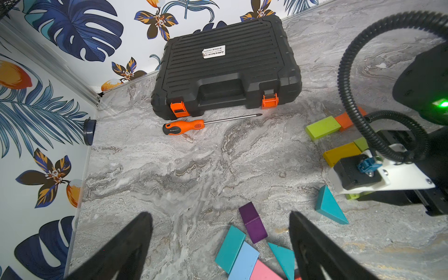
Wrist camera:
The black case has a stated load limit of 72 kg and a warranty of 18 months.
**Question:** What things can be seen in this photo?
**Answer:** A black case with orange latches, a screwdriver, colourful blocks, and robot parts including a black ribbed hose.

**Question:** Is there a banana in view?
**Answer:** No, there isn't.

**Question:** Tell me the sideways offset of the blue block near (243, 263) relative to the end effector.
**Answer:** Right: 3.8 cm

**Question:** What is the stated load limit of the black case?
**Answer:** 72 kg

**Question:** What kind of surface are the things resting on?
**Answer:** They are on a grey, marble-patterned surface.

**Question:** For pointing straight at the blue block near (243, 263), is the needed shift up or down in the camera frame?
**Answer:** Down

